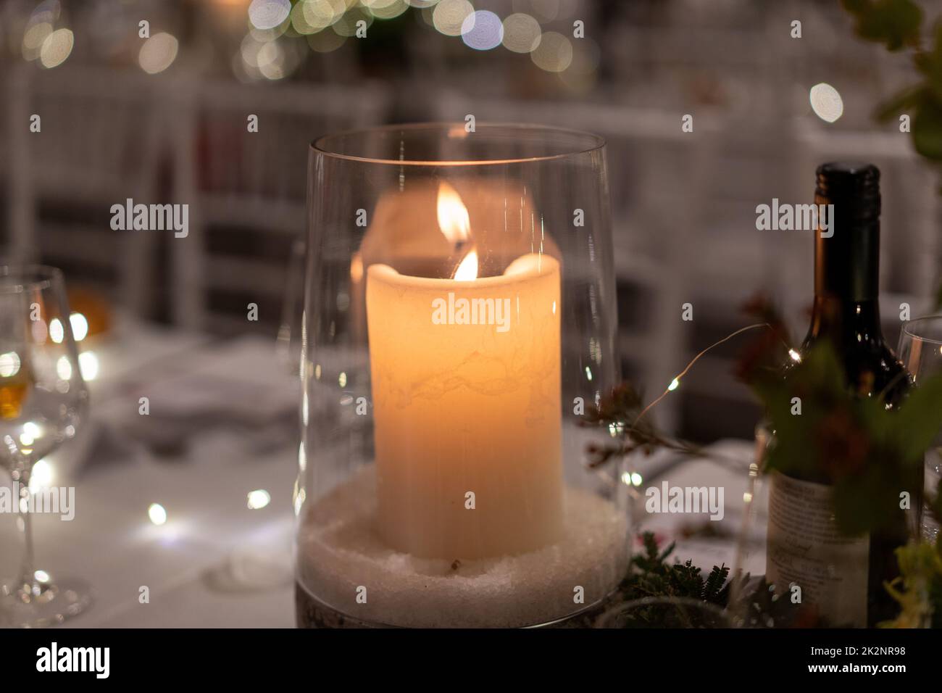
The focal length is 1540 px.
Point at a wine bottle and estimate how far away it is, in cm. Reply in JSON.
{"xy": [867, 373], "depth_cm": 73.4}
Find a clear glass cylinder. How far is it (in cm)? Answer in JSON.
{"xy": [457, 380], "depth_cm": 80.6}
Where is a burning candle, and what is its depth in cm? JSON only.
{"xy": [467, 404], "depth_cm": 80.8}
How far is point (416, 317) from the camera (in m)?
0.802
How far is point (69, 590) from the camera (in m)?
1.019
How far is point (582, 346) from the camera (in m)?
0.864
